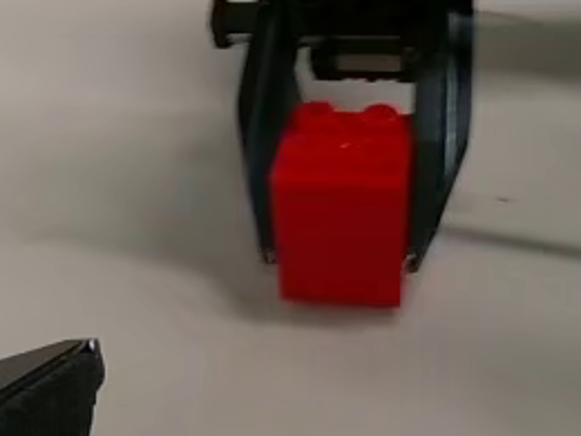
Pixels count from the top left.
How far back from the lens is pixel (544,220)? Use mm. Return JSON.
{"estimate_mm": 271}
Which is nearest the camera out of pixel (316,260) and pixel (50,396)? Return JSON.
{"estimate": "pixel (50,396)"}
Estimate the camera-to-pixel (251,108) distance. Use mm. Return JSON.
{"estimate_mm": 242}
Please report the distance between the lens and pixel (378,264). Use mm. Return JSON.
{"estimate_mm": 222}
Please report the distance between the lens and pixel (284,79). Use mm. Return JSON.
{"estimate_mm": 250}
